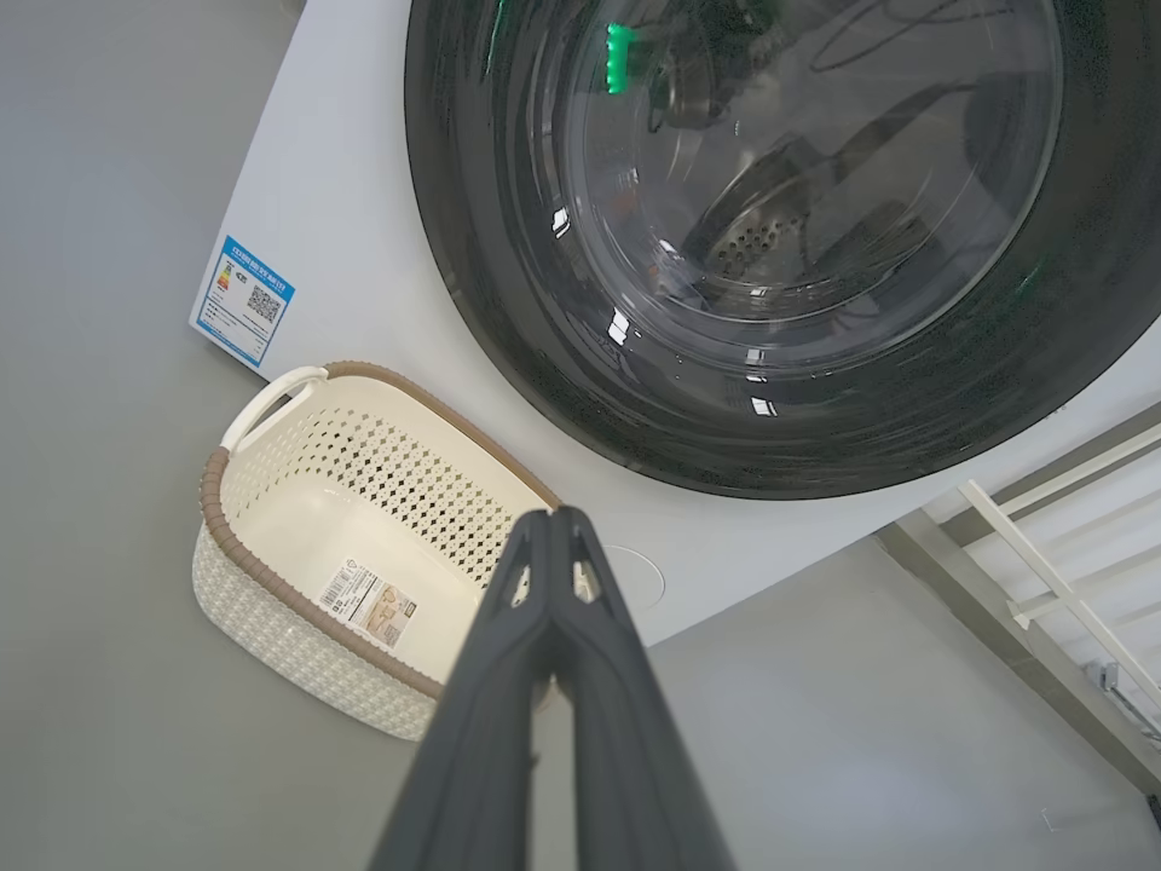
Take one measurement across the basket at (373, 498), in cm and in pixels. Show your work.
Physical size ≈ 23.7 cm
Edges: (273, 668), (433, 397)
Size in pixels = √((433 - 273)² + (668 - 397)²) = 315 px
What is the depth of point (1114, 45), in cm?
27.2
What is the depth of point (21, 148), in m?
0.543
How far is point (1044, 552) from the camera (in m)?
1.263
